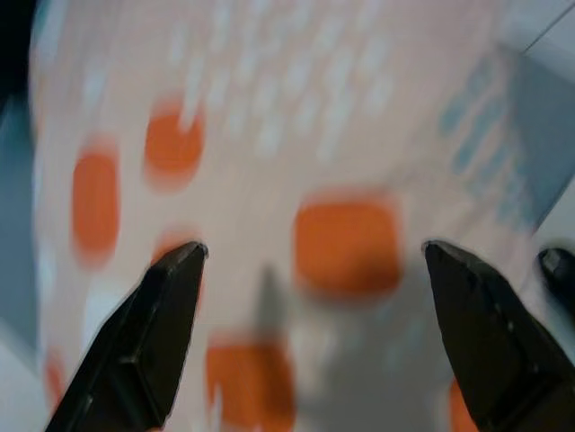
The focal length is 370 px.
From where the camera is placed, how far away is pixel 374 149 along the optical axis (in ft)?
0.54

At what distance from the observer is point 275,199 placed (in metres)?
0.18

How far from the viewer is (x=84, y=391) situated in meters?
0.06

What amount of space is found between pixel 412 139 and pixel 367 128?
0.81 inches

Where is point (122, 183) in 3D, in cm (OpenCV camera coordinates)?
(-9.3, -1.7, 20.3)

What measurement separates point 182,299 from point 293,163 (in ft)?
0.32

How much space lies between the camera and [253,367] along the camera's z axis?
0.18m

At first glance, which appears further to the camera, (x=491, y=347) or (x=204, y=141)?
(x=204, y=141)

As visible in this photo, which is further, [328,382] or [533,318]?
[328,382]

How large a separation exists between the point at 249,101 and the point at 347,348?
0.13 meters

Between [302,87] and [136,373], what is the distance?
0.14m

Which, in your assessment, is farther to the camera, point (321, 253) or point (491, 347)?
point (321, 253)

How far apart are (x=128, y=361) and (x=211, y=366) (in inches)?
4.96

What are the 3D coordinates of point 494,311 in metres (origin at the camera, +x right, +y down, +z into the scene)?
(0.043, 0.021, 0.077)

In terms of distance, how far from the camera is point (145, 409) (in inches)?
3.00

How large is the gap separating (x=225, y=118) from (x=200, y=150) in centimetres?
2.1

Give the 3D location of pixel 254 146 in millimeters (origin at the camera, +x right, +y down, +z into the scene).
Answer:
(-18, -34, 181)

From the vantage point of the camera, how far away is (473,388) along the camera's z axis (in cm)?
8.4

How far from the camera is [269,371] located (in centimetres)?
17.5

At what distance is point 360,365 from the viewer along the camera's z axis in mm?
161

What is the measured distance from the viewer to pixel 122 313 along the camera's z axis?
76 mm
